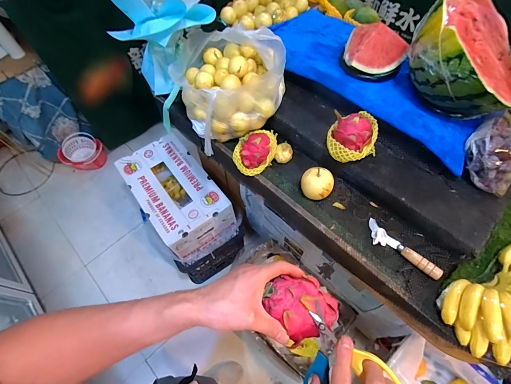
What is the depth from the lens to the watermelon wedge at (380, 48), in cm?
69.0
